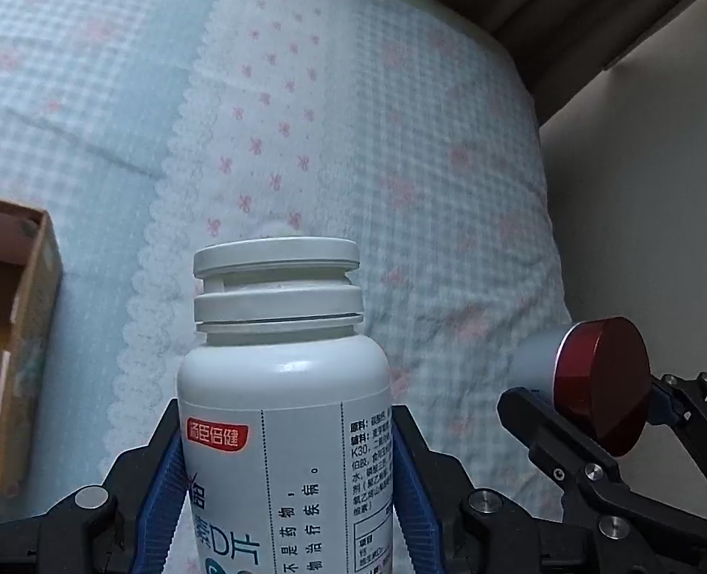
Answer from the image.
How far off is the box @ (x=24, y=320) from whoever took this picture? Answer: Somewhere near 19.9 centimetres.
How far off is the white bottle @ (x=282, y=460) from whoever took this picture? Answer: Somewhere near 7.9 centimetres.
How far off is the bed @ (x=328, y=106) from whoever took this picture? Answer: Somewhere near 45.9 centimetres.
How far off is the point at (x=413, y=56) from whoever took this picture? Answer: Somewhere near 55.5 centimetres.
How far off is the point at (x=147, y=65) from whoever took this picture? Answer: Somewhere near 37.1 centimetres.
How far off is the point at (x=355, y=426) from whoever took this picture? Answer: Somewhere near 8.5 centimetres.
